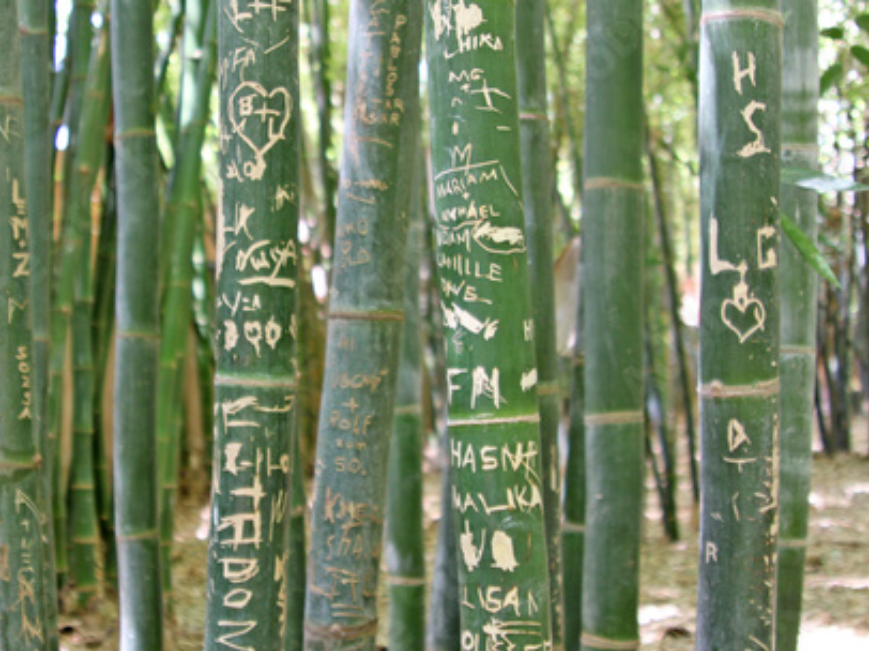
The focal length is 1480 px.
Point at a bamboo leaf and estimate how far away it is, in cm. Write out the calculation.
Location: (807, 251)
Endpoints: (782, 215), (840, 288)
Size in pixels = √((840 − 782)² + (288 − 215)²) = 93 px
Actual size ≈ 9.5 cm
Depth = focal length × actual size ÷ size in pixels = 1480 × 9.5 ÷ 93 = 151.2 cm
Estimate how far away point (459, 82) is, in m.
1.185
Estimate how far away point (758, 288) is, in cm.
130.6
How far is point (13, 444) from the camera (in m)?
1.451
